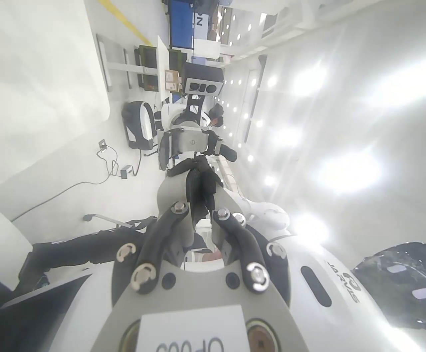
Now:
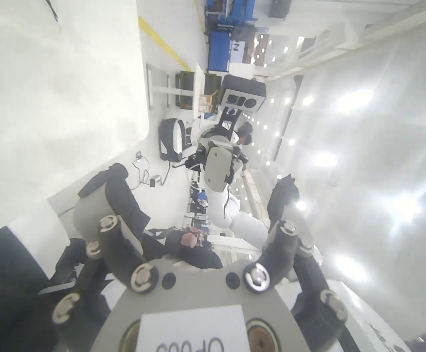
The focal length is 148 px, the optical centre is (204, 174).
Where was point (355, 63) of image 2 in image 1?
[311, 44]
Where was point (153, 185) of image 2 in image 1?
[125, 176]
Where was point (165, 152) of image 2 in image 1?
[133, 139]
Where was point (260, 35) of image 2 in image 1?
[223, 9]
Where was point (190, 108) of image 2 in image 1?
[156, 89]
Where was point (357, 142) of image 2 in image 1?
[314, 120]
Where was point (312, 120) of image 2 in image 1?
[276, 100]
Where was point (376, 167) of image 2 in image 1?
[328, 141]
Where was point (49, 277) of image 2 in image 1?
[12, 288]
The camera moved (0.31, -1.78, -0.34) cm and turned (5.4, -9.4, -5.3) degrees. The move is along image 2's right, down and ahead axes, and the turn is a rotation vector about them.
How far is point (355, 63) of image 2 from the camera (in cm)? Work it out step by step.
Match in image 1: (311, 44)
Lens distortion: small
Corrected for the turn = (311, 44) rotated by (-5.4, 9.4, 5.3) degrees = (355, 62)
Disparity in y = 62 - 63 = -1 px, too small to triangulate
Estimated depth ≈ 391.5 cm
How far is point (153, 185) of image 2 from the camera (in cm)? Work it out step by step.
Match in image 1: (125, 176)
Lens distortion: small
Corrected for the turn = (125, 176) rotated by (-5.4, 9.4, 5.3) degrees = (153, 184)
Disparity in y = 184 - 185 = -1 px, too small to triangulate
Estimated depth ≈ 227.4 cm
